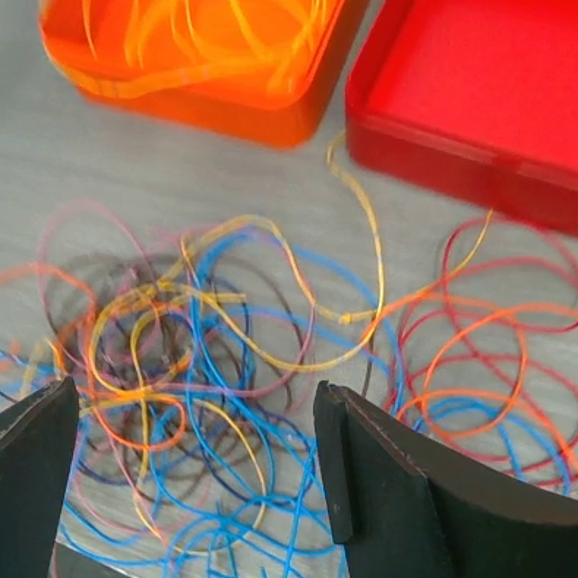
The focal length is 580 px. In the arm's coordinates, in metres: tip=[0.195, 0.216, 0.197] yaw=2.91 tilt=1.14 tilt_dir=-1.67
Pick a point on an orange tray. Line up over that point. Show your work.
Orange tray: pixel (258, 106)
Spot straight below the gripper: (291, 442)
Offset right in the image ≈ -0.006 m
Offset up in the image ≈ 0.183 m
Image right, in the arm's axes = (cos(yaw), sin(yaw)) = (cos(2.91), sin(2.91)) = (-0.973, 0.230)
Image up, in the arm's axes = (-sin(yaw), cos(yaw)) = (-0.230, -0.973)
Move = offset right * image right + offset up * image up = -0.006 * (-0.973, 0.230) + 0.183 * (-0.230, -0.973) = (-0.036, -0.179) m
Target = tip + move = (0.195, 0.216) + (-0.036, -0.179) = (0.159, 0.037) m
Length of the move = sqrt((-0.036)^2 + (-0.179)^2) = 0.183 m
Lined up to begin with (within 0.02 m)? 0.183 >= 0.02, so no
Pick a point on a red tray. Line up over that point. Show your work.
Red tray: pixel (512, 97)
Spot straight below the gripper: (291, 442)
Offset right in the image ≈ 0.137 m
Offset up in the image ≈ 0.197 m
Image right, in the arm's axes = (cos(yaw), sin(yaw)) = (cos(2.91), sin(2.91)) = (-0.973, 0.230)
Image up, in the arm's axes = (-sin(yaw), cos(yaw)) = (-0.230, -0.973)
Move = offset right * image right + offset up * image up = 0.137 * (-0.973, 0.230) + 0.197 * (-0.230, -0.973) = (-0.179, -0.160) m
Target = tip + move = (0.195, 0.216) + (-0.179, -0.160) = (0.016, 0.056) m
Length of the move = sqrt((-0.179)^2 + (-0.160)^2) = 0.240 m
Lined up to begin with (within 0.02 m)? 0.240 >= 0.02, so no
